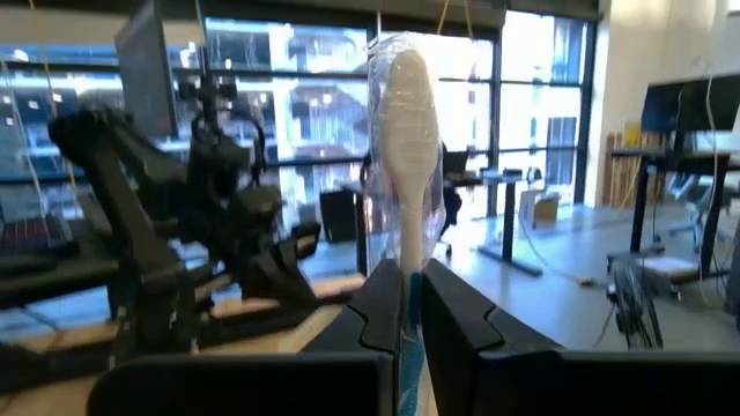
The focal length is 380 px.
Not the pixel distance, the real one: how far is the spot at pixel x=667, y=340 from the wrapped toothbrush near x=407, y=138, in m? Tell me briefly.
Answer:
Roughly 2.66 meters.
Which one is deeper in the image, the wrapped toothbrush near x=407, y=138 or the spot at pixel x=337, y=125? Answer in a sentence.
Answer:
The spot at pixel x=337, y=125 is further away.
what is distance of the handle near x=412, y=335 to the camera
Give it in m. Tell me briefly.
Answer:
Around 0.10 meters.
